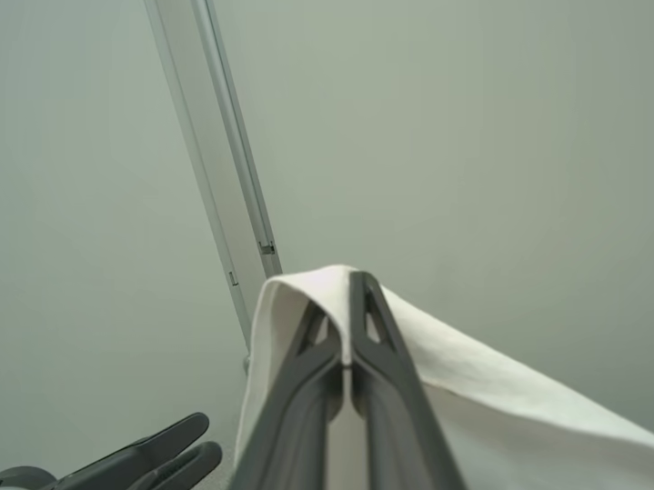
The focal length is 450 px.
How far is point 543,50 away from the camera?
53.5 centimetres

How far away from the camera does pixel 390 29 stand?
2.147ft

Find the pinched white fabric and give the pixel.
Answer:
[523,461]

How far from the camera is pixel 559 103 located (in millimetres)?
541

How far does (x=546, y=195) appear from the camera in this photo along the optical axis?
0.580 metres

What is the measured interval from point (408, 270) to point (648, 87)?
40.9 cm

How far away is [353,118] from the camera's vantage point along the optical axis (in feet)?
2.418

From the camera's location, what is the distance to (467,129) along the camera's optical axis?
2.044 feet

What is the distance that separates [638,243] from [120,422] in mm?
800

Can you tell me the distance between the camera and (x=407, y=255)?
0.744 metres

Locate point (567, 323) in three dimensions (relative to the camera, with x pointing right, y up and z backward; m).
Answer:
(0.333, -0.108, -0.607)

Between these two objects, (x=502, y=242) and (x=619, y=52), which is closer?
(x=619, y=52)

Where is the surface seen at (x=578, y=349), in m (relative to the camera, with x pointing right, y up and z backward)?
(0.350, -0.145, -0.607)

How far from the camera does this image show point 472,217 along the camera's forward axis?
0.655 meters

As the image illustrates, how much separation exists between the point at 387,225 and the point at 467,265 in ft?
0.491

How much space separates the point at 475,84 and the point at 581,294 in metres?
0.316

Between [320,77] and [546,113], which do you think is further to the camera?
[320,77]
